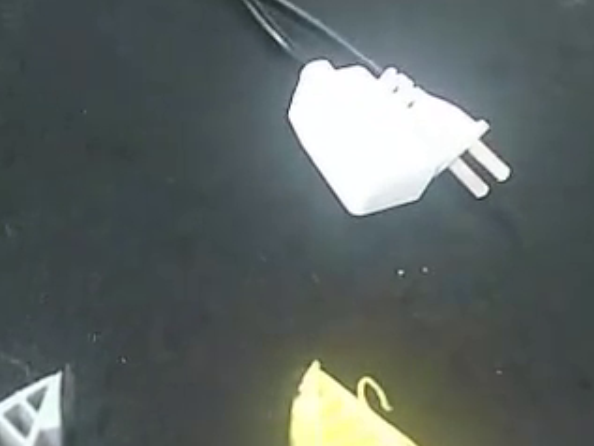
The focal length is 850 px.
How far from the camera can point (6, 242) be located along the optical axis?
237mm

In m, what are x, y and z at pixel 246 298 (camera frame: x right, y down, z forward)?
(-0.015, 0.022, 0.253)

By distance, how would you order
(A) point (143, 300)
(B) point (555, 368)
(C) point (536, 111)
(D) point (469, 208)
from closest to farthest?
1. (A) point (143, 300)
2. (B) point (555, 368)
3. (D) point (469, 208)
4. (C) point (536, 111)

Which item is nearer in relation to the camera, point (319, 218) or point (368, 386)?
point (368, 386)

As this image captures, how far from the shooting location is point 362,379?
24.9 cm

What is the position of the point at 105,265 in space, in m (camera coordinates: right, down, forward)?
(-0.055, 0.012, 0.244)

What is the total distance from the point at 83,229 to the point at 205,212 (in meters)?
0.040

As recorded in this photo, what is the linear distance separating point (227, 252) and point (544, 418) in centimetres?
10.4

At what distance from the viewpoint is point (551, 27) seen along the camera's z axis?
377 millimetres

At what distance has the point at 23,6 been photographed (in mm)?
296

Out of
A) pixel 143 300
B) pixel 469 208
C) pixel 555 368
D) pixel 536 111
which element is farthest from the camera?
pixel 536 111

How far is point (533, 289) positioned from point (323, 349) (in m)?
0.078

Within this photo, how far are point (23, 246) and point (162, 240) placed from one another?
0.137ft

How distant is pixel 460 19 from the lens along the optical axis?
363mm

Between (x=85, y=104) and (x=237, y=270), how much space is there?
7.8 cm

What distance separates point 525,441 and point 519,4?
0.651 ft

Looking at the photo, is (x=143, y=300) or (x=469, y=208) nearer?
(x=143, y=300)

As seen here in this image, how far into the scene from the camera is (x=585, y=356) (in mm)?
280

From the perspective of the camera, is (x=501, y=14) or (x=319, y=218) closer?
(x=319, y=218)

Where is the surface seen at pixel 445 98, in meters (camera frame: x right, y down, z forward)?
(0.054, -0.046, 0.332)

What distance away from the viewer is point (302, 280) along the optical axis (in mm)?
263

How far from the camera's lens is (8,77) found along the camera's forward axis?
0.900 ft

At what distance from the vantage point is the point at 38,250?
24.0cm
